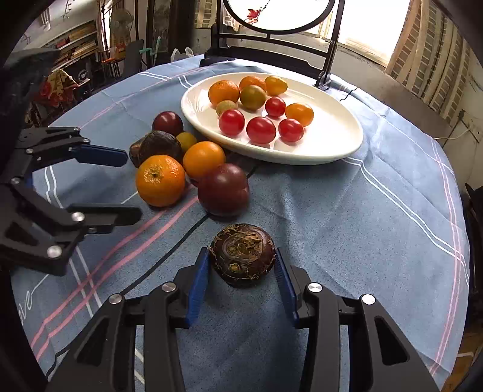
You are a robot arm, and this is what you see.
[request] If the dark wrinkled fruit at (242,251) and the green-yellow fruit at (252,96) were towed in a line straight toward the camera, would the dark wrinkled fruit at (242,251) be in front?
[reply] yes
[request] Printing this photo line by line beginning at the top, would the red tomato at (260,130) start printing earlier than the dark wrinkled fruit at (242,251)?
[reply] yes
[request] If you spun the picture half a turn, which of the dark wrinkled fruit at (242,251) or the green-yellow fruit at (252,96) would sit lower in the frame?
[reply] the green-yellow fruit
